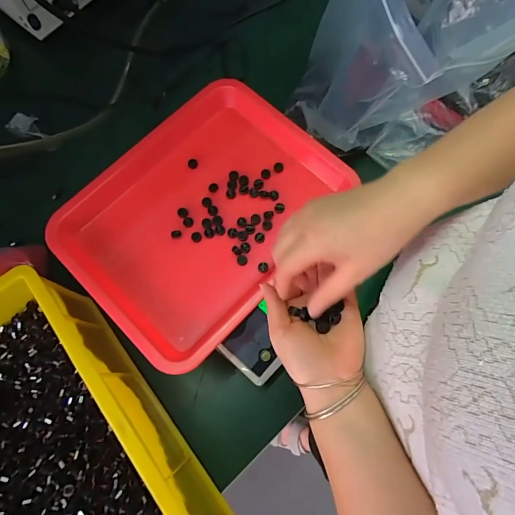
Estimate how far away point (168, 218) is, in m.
0.449
